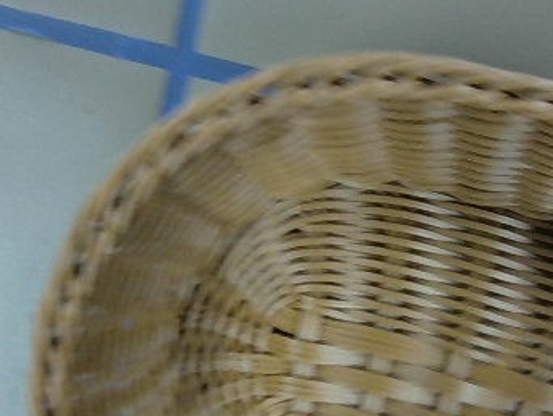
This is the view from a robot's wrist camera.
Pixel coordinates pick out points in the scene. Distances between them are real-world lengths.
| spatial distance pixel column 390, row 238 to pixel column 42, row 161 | 15.3 centimetres |
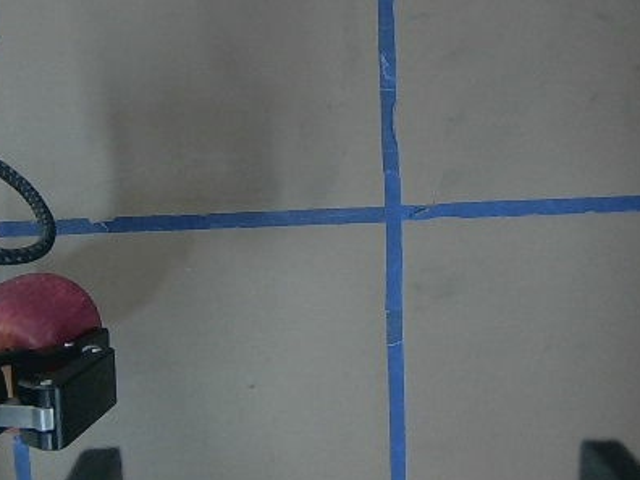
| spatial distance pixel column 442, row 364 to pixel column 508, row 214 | 10.5 centimetres |
